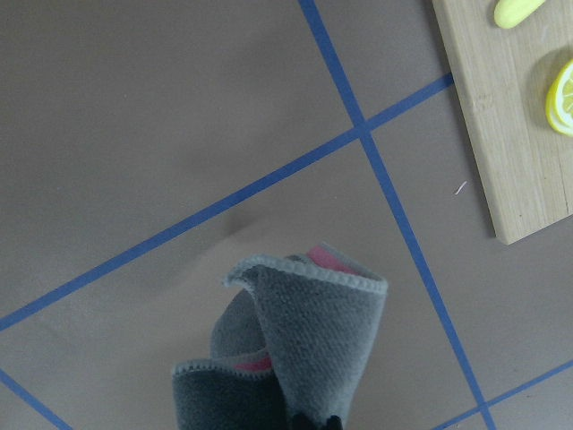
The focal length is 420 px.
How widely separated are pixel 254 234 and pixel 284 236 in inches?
1.05

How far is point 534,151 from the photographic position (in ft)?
1.166

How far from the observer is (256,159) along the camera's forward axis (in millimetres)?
337

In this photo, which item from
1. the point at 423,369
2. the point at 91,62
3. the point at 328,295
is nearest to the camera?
the point at 328,295

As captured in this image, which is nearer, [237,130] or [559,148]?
[237,130]

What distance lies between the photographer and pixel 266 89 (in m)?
0.316

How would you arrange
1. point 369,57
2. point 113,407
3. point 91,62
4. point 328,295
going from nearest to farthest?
point 328,295, point 91,62, point 369,57, point 113,407

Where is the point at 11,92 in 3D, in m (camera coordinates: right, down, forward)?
(-0.194, -0.088, 0.291)

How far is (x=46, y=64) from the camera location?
28.7 centimetres

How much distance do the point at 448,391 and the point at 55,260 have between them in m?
0.438

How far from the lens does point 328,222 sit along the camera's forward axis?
0.371 meters

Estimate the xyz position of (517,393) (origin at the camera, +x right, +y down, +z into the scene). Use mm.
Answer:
(282, 215, 505)

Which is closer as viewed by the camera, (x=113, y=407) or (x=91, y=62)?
(x=91, y=62)

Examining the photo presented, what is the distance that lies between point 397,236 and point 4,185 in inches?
12.91

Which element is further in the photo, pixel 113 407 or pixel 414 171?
pixel 113 407

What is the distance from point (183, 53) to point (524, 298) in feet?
1.350

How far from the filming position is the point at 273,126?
1.077 ft

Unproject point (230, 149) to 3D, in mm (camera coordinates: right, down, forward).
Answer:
(-45, -54, 331)

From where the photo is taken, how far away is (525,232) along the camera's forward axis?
389mm

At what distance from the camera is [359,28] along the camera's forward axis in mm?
308

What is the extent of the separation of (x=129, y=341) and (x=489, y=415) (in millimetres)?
437

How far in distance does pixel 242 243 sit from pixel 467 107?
21.8 cm

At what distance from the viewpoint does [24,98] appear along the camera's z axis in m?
0.294
